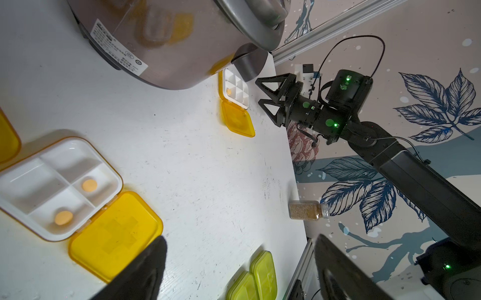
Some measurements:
| hand-cam up/down offset from the gripper axis to the white label at (117, 46) | up: 0.095 metres |
| hand-cam up/down offset from the gripper axis to the cooker at (168, 60) | up: 0.084 metres |
| the cooker at (168, 60) side relative to gripper (left/right) | left |
| hand lateral shift for the white label at (117, 46) | left: 0.117 metres |
| tool tip to the cooker at (168, 60) along axis | 0.129 metres |
